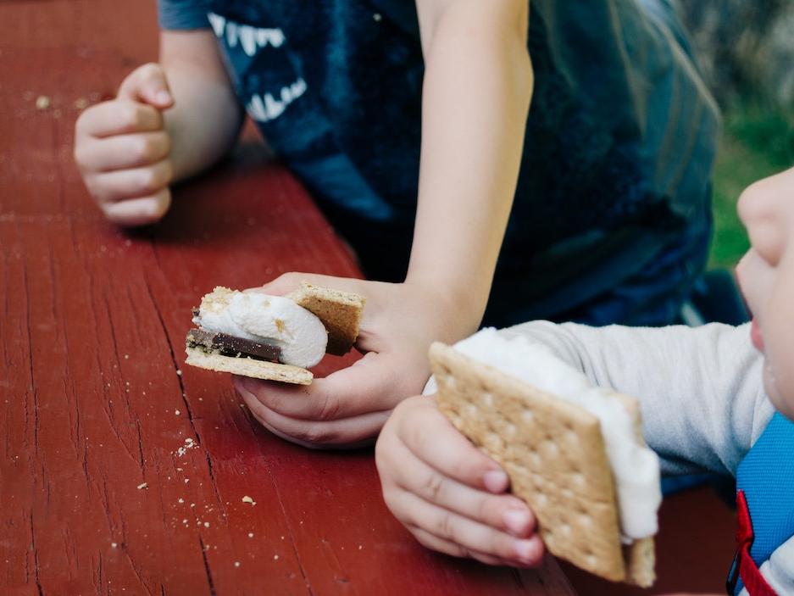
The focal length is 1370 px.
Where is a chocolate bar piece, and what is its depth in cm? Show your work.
Location: (232, 345)
Opposite edges: (187, 336), (280, 354)
Size in the image = √((280 - 187)² + (354 - 336)²) = 95 px
True size ≈ 3.9 cm
Depth = focal length · true size / size in the image = 1370 · 3.9 / 95 = 56.2 cm
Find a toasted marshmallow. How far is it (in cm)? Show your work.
Location: (593, 401)
Opposite edges: (491, 328), (659, 504)
Size in the image = √((659 - 491)² + (504 - 328)²) = 243 px
True size ≈ 8.6 cm
Depth = focal length · true size / size in the image = 1370 · 8.6 / 243 = 48.5 cm
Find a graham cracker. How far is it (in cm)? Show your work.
Location: (545, 461)
Opposite edges: (438, 342), (648, 583)
Size in the image = √((648 - 438)² + (583 - 342)²) = 320 px
True size ≈ 11.4 cm
Depth = focal length · true size / size in the image = 1370 · 11.4 / 320 = 48.8 cm
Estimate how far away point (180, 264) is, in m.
0.756
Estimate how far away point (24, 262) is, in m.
0.746
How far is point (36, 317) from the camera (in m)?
0.688
